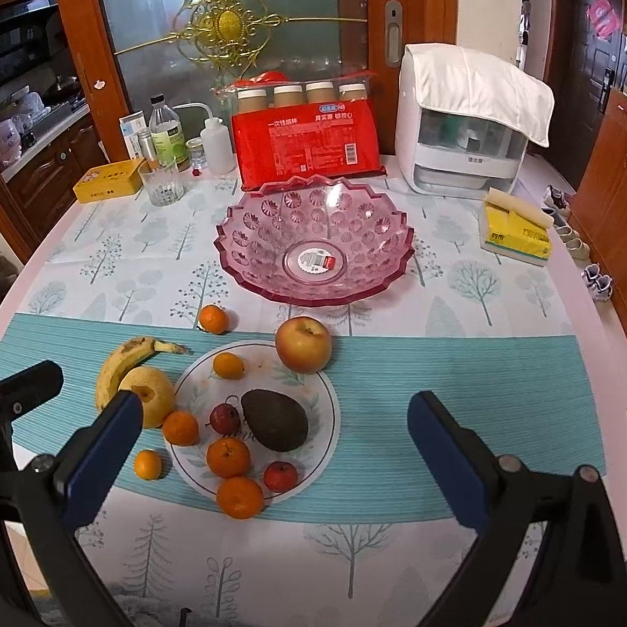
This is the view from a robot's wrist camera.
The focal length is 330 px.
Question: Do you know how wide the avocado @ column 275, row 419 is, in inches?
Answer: 2.3in.

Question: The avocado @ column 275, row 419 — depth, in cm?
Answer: 30.5cm.

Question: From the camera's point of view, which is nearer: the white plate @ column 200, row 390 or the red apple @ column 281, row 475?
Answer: The red apple.

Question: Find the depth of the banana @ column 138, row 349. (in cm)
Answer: 39.9cm.

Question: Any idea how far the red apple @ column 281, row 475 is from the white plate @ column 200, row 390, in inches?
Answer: 5.9in.

